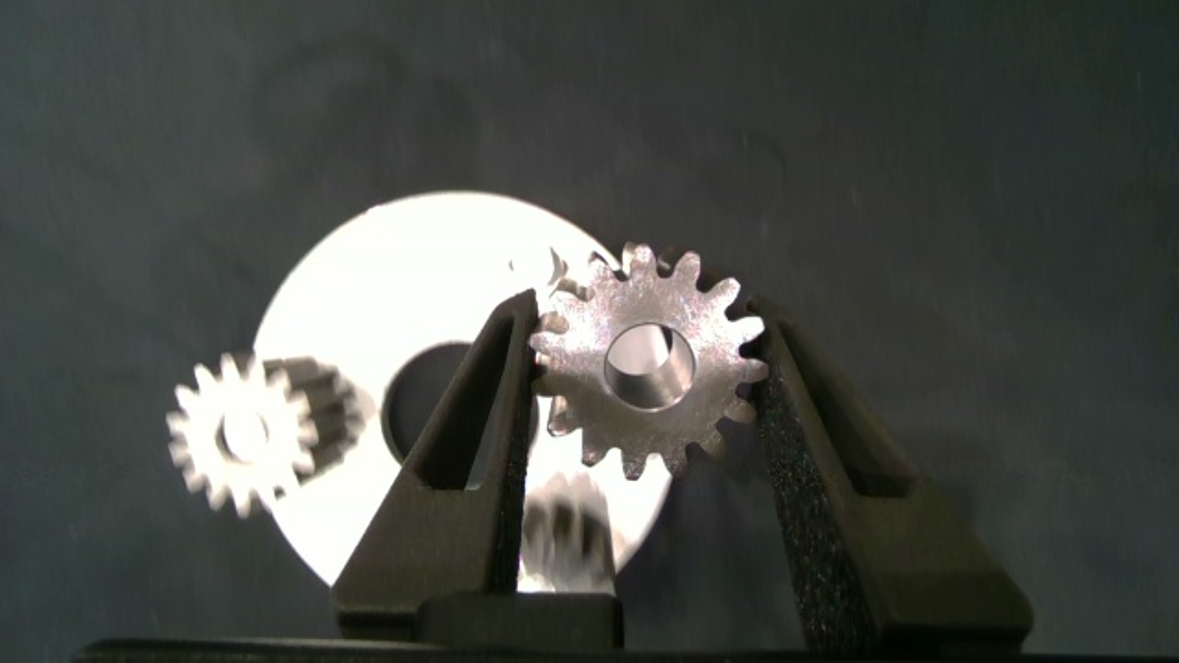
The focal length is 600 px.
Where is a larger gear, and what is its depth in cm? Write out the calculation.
Position in the image: (645, 406)
Endpoints: (639, 244), (657, 454)
Size in pixels = √((657 - 639)² + (454 - 244)²) = 211 px
Real size ≈ 3.7 cm
Depth = focal length · real size / size in pixels = 600 · 3.7 / 211 = 10.5 cm
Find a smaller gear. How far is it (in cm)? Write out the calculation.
Position in the image: (260, 424)
Endpoints: (257, 500), (263, 362)
Size in pixels = √((263 - 257)² + (500 - 362)²) = 138 px
Real size ≈ 3.8 cm
Depth = focal length · real size / size in pixels = 600 · 3.8 / 138 = 16.5 cm
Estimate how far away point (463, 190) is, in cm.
19.5
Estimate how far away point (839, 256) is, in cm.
19.4
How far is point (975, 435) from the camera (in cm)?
19.5
